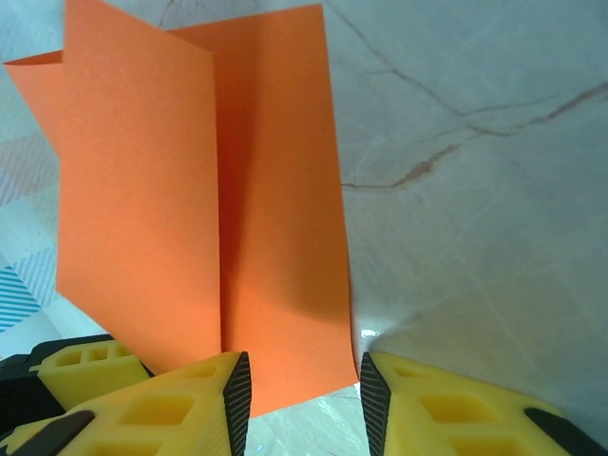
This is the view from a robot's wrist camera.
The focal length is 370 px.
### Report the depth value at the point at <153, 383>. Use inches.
2.9

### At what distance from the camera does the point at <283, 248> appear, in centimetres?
8.9

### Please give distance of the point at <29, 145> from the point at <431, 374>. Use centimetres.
20.6

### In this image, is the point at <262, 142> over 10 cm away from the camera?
No

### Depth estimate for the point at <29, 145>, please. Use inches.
7.2

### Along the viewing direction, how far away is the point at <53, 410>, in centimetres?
16.1

